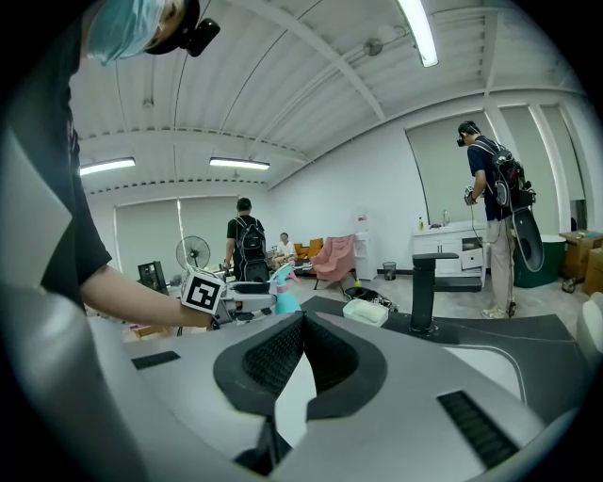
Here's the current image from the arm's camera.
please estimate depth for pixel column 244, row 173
I'd estimate 346 cm.
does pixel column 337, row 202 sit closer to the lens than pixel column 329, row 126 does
No
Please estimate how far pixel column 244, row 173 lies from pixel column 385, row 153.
Best guess: 337 cm.
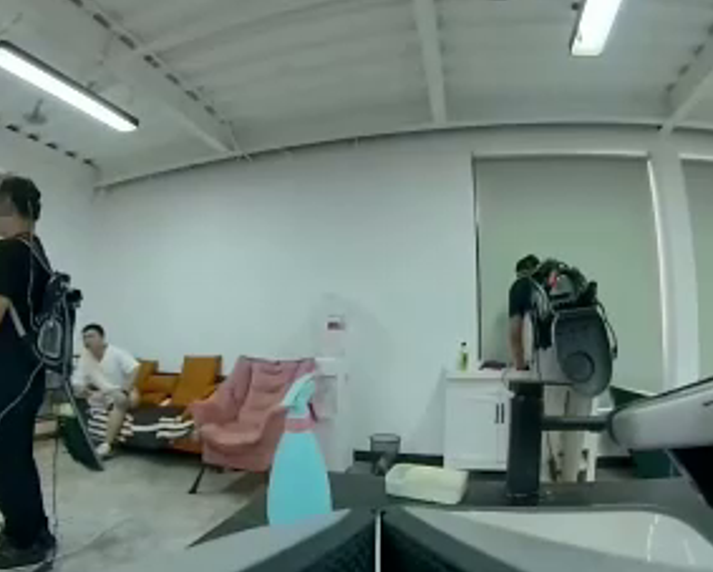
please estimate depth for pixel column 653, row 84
I'd estimate 234 cm.
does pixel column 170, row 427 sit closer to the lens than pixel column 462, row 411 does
No
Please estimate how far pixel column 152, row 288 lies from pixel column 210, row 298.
Best guess: 73 cm.
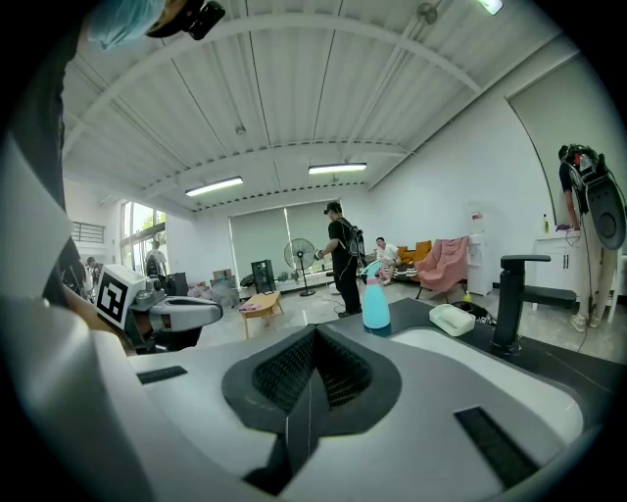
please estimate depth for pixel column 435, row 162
I'd estimate 203 cm.
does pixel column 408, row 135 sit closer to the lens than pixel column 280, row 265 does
Yes
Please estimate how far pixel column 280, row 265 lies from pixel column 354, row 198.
Best guess: 300 cm.
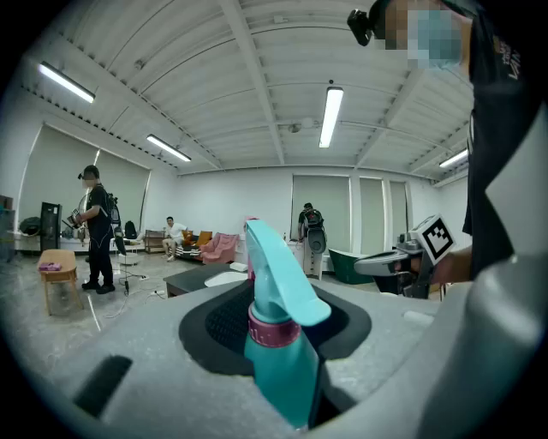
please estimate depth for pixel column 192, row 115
I'd estimate 170 cm.
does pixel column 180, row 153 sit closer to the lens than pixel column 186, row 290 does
No
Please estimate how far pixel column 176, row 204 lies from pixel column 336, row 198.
Best guess: 504 cm.
